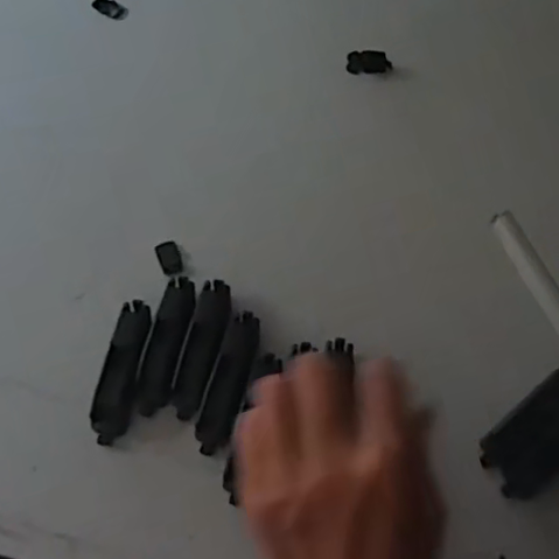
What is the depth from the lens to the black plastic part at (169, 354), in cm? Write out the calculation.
Opposite edges: (185, 276), (145, 416)
Real span parallel to the image plane ≈ 8.0 cm
Span in the image = √((185 − 145)² + (416 − 276)²) = 146 px
Focal length ≈ 720 px
Distance = focal length × real span ÷ span in the image = 720 × 8.0 ÷ 146 = 39.5 cm
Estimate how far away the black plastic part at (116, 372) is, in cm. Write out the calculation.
Opposite edges: (135, 299), (104, 445)
Real span parallel to the image plane ≈ 7.8 cm
Span in the image = √((135 − 104)² + (445 − 299)²) = 149 px
Distance = focal length × real span ÷ span in the image = 720 × 7.8 ÷ 149 = 37.7 cm
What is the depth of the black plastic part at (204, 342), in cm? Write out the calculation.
Opposite edges: (222, 281), (183, 421)
Real span parallel to the image plane ≈ 7.9 cm
Span in the image = √((222 − 183)² + (421 − 281)²) = 145 px
Distance = focal length × real span ÷ span in the image = 720 × 7.9 ÷ 145 = 39.2 cm
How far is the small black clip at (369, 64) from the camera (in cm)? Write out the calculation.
Opposite edges: (345, 66), (392, 65)
Real span parallel to the image plane ≈ 3.2 cm
Span in the image = √((392 − 345)² + (66 − 65)²) = 47 px
Distance = focal length × real span ÷ span in the image = 720 × 3.2 ÷ 47 = 49.0 cm
